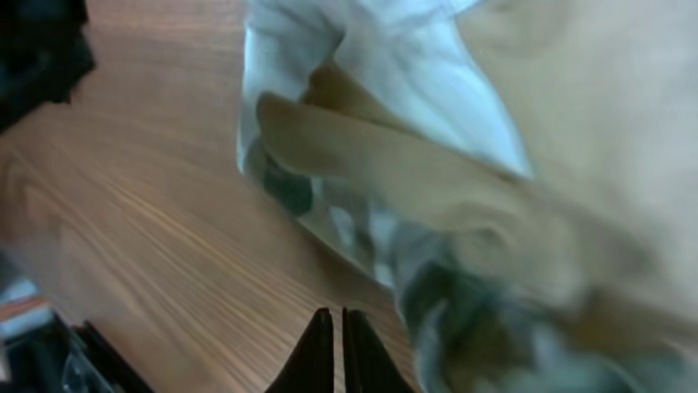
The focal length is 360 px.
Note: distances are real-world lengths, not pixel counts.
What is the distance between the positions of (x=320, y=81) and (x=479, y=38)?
0.072 meters

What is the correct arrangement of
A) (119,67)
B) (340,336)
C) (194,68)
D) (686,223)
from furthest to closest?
(119,67), (194,68), (340,336), (686,223)

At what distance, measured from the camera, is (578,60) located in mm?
116

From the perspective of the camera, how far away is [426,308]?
13.4cm

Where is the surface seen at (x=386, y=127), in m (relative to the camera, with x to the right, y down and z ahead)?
(0.017, -0.028, 0.144)

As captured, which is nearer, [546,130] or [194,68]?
[546,130]

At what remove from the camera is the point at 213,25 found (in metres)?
0.219

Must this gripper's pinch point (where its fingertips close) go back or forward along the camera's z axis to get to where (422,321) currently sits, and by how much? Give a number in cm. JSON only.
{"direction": "forward", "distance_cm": 4.0}

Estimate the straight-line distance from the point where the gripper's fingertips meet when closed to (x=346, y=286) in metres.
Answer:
0.100

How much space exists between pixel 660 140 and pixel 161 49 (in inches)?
11.26

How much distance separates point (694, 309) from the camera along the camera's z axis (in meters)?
0.095

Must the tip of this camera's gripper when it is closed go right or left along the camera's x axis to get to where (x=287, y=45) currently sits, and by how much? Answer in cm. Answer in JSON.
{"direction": "left", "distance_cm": 2.7}

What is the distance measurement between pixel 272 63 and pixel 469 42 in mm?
91

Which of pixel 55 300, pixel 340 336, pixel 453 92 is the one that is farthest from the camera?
pixel 55 300

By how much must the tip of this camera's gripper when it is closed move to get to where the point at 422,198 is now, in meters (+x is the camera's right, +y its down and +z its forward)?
(0.028, -0.034, 0.034)

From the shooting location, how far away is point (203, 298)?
281 millimetres

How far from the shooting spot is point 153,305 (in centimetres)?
33.6

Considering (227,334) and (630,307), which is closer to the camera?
(630,307)

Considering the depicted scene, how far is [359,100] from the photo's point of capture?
153 mm

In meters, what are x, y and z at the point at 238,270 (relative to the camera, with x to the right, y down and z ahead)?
(-0.075, 0.052, 0.248)

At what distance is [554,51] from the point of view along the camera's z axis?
114 mm

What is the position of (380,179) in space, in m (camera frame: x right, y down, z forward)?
(0.013, -0.006, 0.139)

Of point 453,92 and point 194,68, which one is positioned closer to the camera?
point 453,92

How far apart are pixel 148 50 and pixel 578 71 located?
27.8cm

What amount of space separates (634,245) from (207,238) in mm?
247

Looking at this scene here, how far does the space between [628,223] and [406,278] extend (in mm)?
72

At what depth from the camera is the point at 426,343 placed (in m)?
0.134
